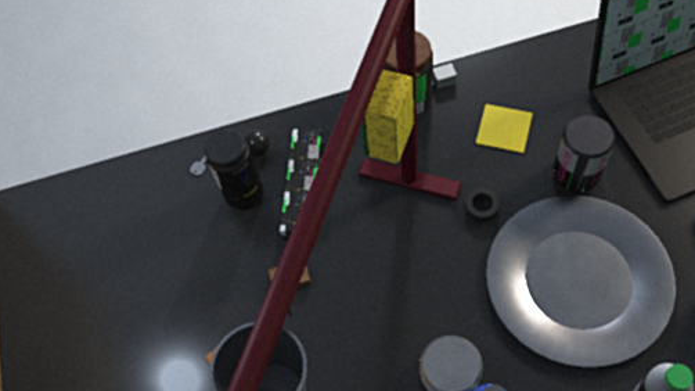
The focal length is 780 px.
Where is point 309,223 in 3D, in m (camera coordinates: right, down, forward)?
(-0.035, 0.026, 0.715)

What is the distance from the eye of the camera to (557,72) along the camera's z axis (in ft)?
4.302

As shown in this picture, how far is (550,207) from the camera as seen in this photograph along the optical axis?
1181mm

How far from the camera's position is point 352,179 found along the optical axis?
1.247m

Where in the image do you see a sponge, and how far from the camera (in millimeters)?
(388, 117), 797 millimeters

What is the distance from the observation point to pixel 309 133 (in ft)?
4.102

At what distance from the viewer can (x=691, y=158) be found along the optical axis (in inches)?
47.26

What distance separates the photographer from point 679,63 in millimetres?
1285

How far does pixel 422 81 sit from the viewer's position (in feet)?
3.998

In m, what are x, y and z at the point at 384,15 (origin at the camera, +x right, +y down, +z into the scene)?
(0.038, -0.188, 0.823)

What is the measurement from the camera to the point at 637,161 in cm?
121.1
